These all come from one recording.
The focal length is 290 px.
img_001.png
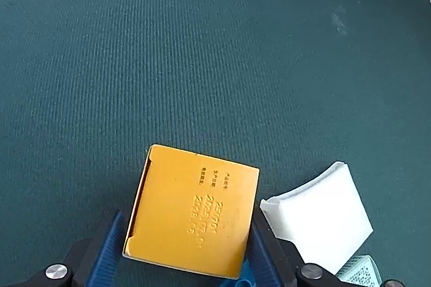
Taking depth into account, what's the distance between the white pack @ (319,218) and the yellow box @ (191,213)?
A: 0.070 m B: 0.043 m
A: 0.070 m
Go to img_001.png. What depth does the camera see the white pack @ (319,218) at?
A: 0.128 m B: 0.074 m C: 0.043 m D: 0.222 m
A: 0.128 m
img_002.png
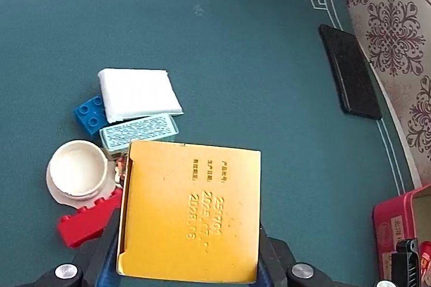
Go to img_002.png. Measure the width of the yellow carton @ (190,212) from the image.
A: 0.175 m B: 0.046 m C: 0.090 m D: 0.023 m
B: 0.046 m
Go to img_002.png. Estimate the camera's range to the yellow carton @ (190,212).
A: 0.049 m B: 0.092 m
B: 0.092 m
